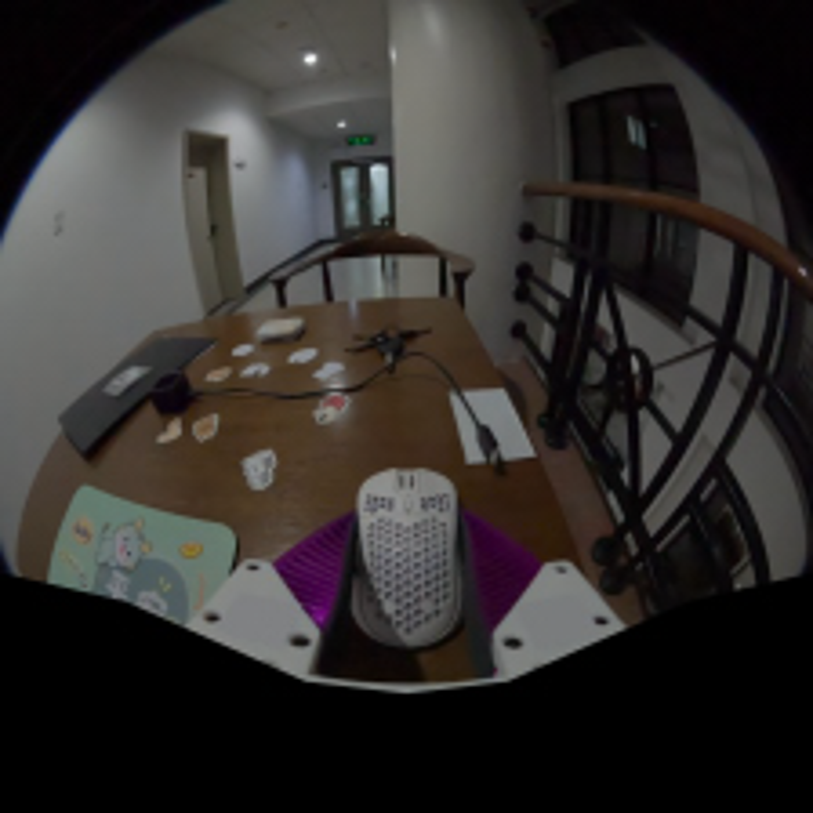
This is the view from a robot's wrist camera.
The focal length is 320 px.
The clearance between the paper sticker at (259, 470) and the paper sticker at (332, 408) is 5.4 centimeters.
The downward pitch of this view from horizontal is 37°.
